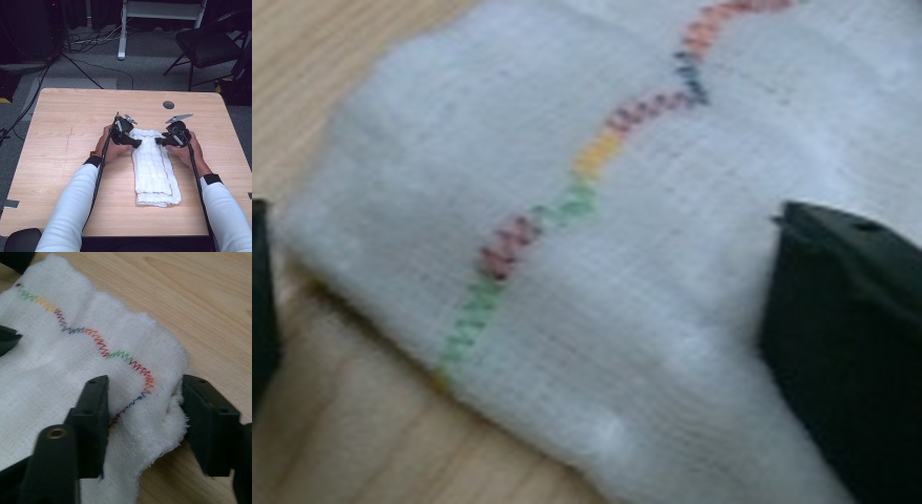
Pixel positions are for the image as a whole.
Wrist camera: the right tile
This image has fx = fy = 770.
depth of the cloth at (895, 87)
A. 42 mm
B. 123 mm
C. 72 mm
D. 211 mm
B
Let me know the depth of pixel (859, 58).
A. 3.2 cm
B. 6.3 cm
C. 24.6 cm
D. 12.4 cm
D
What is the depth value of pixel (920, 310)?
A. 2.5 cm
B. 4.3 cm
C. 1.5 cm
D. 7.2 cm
D
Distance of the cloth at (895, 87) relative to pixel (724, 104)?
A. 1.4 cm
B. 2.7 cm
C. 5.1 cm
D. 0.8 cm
B
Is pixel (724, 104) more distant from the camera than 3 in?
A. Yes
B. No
A
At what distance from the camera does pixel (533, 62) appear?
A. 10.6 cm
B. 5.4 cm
A
